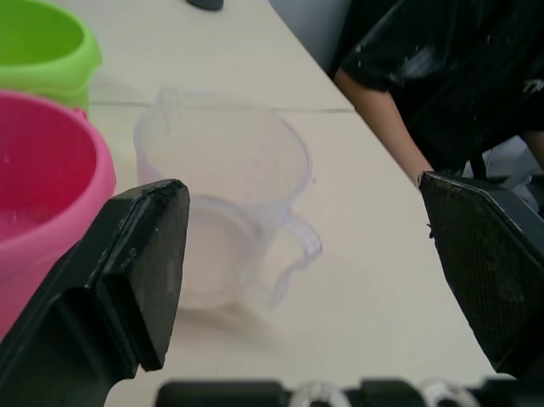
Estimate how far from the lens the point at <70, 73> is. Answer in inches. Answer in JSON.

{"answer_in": 8.0}

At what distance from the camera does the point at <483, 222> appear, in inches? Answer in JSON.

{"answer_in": 2.7}

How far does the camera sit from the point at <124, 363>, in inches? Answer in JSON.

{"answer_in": 2.5}

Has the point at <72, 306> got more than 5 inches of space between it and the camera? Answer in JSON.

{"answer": false}

